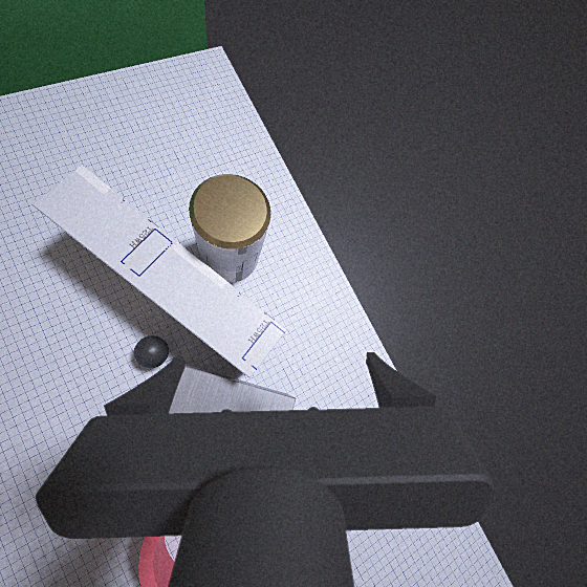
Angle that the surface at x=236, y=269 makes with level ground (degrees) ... 90
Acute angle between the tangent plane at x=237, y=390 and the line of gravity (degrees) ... 90
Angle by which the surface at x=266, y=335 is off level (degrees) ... 0
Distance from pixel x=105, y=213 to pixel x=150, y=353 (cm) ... 13.2
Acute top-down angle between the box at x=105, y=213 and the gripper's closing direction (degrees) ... 39
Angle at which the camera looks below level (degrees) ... 73
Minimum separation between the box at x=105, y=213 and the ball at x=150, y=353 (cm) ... 2.3
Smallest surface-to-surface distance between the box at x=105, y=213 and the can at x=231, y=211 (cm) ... 0.9
